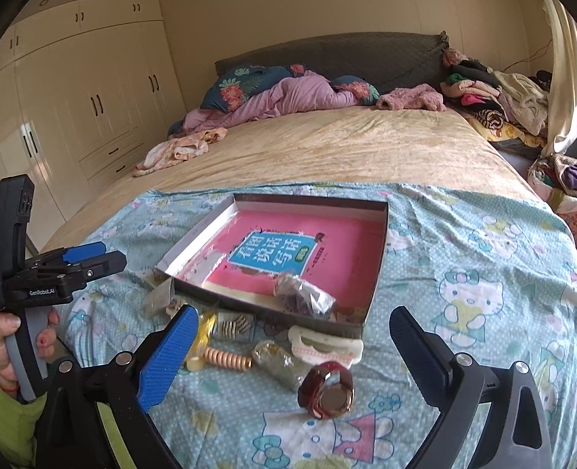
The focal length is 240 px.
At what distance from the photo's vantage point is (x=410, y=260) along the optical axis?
29.1 centimetres

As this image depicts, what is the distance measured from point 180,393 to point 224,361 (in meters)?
0.07

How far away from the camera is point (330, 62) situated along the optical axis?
156.1cm

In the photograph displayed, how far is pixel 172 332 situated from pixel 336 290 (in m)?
0.22

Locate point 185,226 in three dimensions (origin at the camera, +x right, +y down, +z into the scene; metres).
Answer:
(-0.212, -0.017, 0.463)

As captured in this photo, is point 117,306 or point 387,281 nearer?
point 387,281

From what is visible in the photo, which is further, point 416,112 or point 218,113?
point 218,113

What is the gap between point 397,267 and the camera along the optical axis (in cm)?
28.8

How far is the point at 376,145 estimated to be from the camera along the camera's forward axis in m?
0.67

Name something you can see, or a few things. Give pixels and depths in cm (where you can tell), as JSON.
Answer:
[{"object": "headboard", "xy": [348, 56], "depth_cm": 148.8}, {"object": "clothes basket", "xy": [569, 189]}, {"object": "shallow dark box", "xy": [373, 274]}, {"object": "spiral hair tie", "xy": [228, 357]}, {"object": "white clip", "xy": [327, 347], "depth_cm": 20.6}, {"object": "dark red watch", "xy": [329, 392], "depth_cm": 18.8}]

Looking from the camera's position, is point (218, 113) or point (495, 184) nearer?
point (495, 184)

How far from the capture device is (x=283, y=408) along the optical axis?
183mm

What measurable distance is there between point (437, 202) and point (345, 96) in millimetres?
1221

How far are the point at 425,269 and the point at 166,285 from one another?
0.34 m

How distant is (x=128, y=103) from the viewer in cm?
178.9

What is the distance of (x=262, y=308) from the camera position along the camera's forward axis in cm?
23.7

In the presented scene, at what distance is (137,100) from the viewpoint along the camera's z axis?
74.24 inches

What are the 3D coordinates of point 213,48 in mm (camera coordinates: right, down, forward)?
(-834, -2046, 1944)
